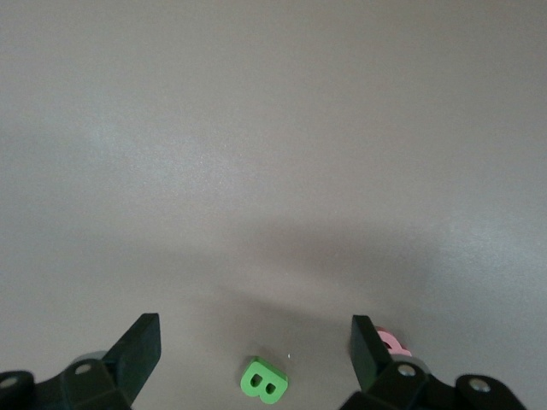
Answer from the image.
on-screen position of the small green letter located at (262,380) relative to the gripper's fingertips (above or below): below
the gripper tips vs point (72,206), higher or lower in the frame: lower
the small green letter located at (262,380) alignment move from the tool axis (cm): right by 0.0, down by 6.9
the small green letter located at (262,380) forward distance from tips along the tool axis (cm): 6.9
